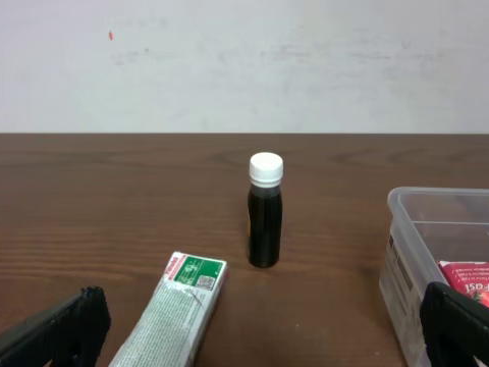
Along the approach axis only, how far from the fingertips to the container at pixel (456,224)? The gripper's remaining advance to be level with the container at pixel (456,224) is 17.8 cm.
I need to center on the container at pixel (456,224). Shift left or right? To bring the tool in line with the container at pixel (456,224), nudge it right.
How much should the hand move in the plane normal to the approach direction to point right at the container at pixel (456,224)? To center the container at pixel (456,224) on the tool axis, the gripper moves 17.9 cm to the right and 9.0 cm down.
